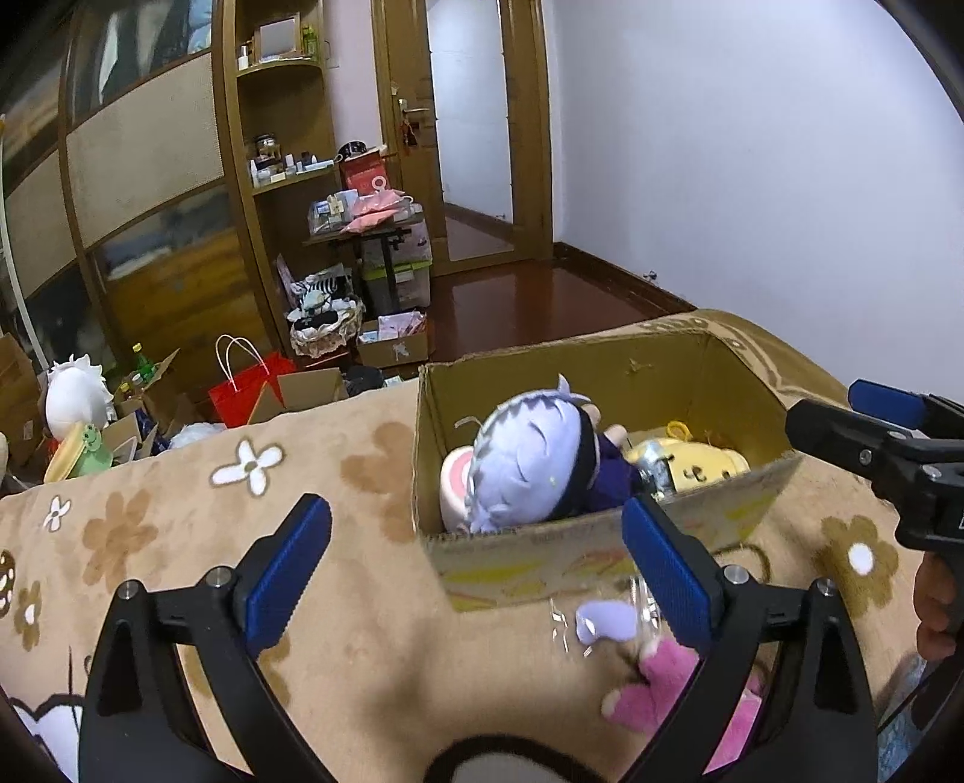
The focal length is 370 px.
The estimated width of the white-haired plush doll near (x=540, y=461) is 0.059 m.
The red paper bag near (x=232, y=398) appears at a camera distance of 0.708 m.
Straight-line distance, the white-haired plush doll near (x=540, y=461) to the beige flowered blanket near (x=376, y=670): 0.181 m.
